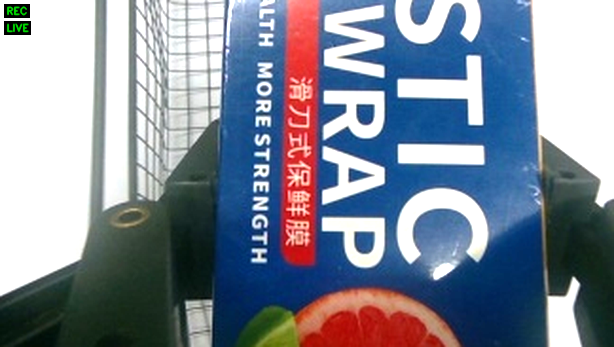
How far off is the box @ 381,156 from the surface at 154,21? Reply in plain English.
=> The distance is about 26.3 centimetres.
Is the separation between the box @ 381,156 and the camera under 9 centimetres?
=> yes
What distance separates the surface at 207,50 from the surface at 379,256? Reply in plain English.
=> Around 24.4 centimetres, point to point.
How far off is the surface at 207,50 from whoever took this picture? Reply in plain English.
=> Looks like 26.9 centimetres.
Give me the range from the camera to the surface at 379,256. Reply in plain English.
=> I'd estimate 5.6 centimetres.
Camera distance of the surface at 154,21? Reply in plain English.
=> Close to 27.5 centimetres.
